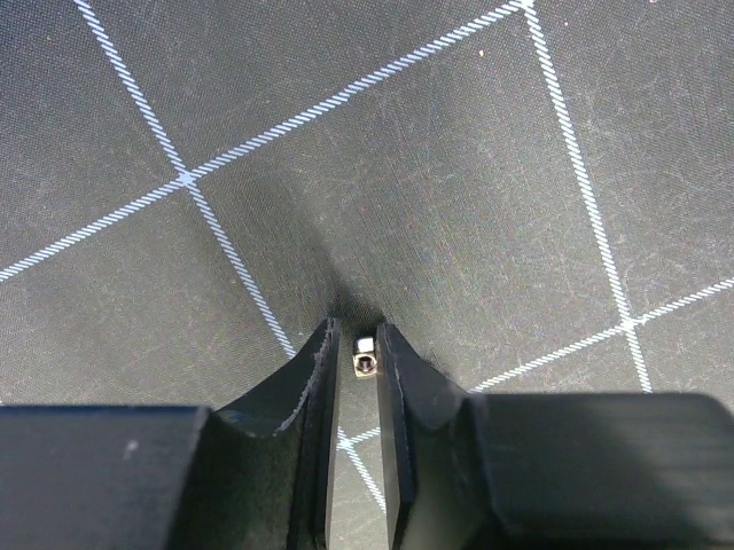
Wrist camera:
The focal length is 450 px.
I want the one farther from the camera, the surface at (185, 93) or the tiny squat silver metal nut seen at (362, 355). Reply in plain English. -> Looks like the tiny squat silver metal nut seen at (362, 355).
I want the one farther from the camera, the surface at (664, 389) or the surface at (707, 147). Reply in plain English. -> Looks like the surface at (664, 389).
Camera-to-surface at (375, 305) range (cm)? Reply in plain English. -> 15.1 centimetres, roughly.
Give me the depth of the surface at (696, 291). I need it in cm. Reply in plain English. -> The depth is 15.2 centimetres.
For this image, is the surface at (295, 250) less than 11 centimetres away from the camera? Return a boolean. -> false
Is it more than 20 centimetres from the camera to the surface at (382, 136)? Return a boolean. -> false
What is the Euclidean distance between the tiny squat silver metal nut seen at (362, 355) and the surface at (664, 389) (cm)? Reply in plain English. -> They're about 11.3 centimetres apart.
